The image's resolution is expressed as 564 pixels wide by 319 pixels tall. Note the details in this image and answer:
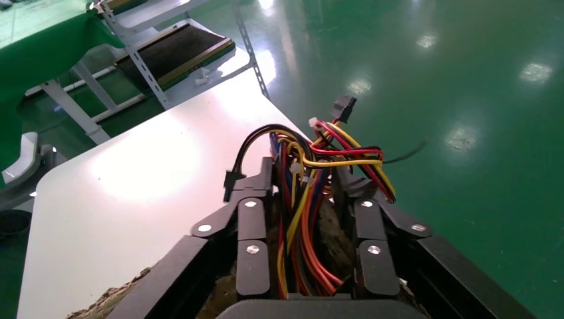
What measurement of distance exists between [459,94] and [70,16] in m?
1.74

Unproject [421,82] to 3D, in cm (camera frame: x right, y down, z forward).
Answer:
(79.2, -46.2, 166.5)

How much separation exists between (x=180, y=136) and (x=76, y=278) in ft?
1.16

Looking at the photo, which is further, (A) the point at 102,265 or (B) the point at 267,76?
(B) the point at 267,76

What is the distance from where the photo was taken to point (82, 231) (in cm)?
56.8

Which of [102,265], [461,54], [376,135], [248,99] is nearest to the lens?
[102,265]

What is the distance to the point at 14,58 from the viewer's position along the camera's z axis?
900 millimetres

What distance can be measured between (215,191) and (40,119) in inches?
110.47

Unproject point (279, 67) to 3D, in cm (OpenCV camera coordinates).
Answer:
(-3.3, -70.9, 215.6)

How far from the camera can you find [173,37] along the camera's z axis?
72.11 inches

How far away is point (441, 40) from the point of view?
1908 mm

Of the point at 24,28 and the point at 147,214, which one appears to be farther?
the point at 24,28

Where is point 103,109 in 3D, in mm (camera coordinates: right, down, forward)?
(-1453, -424, 2315)

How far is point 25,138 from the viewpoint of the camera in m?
1.59

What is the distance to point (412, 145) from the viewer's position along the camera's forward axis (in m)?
1.38

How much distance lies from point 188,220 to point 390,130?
3.968 ft

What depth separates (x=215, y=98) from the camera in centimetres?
78.7

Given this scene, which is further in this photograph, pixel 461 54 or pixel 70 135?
pixel 70 135

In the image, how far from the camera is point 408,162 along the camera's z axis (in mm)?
1314

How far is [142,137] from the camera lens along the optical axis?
742 millimetres

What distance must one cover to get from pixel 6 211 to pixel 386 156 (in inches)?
74.80

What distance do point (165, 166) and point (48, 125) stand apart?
2463 millimetres

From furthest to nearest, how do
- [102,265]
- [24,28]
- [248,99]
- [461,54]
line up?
[461,54]
[24,28]
[248,99]
[102,265]
